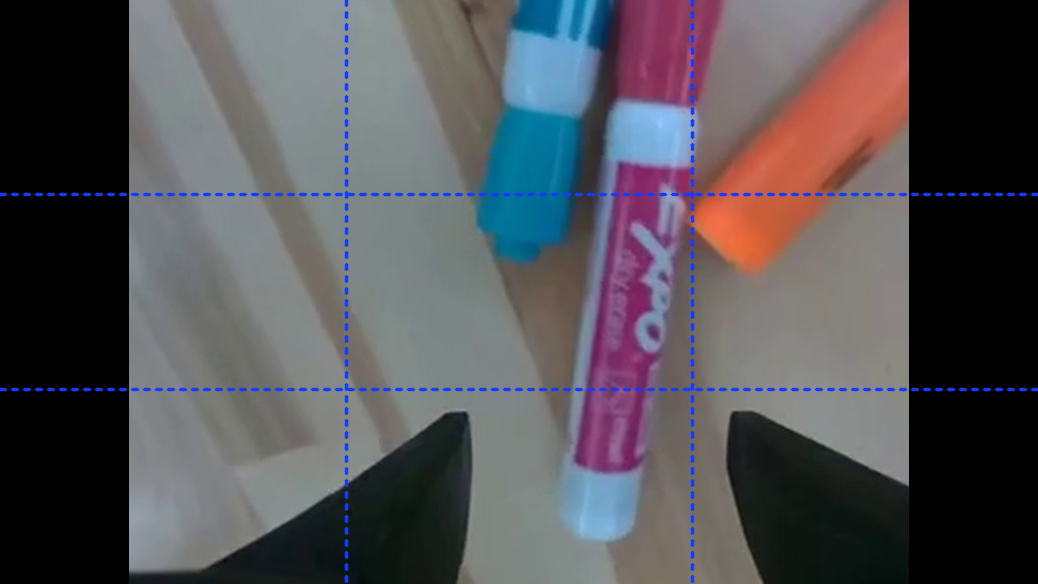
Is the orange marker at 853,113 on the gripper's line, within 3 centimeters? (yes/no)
no

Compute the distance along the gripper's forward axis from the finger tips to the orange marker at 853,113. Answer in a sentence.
The approach-axis offset between the TCP and the orange marker at 853,113 is 1.7 centimeters.

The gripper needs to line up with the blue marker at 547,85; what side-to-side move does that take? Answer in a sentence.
The side-to-side move that centers the gripper on the blue marker at 547,85 is 0.9 centimeters to the left.

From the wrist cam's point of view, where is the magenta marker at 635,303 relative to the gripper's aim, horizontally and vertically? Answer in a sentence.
Before approaching the magenta marker at 635,303, the arm must first move 0.8 centimeters to the right and 1.7 centimeters up.

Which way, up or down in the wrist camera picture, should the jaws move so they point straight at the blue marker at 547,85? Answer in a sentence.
To be aimed dead at the blue marker at 547,85, I should move in my camera view up.

